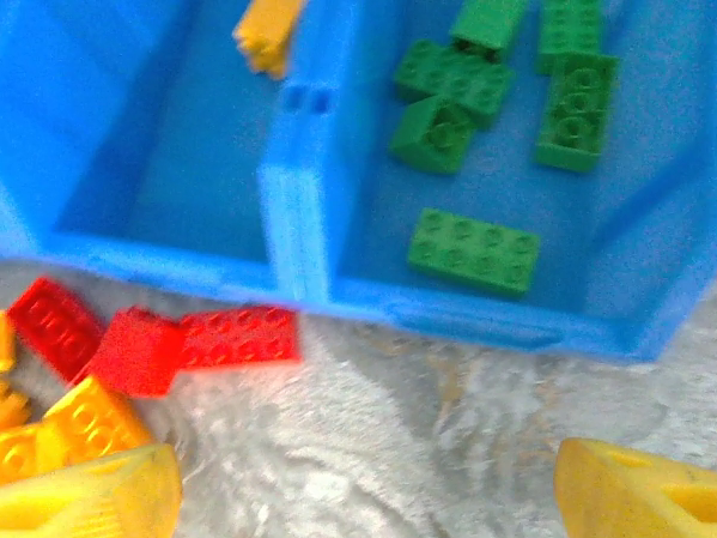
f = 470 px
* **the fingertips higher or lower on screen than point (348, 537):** higher
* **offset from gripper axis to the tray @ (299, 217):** 1.0 inches to the left, 0.8 inches up
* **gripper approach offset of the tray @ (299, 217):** 4.1 inches
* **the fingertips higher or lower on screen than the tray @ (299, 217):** lower
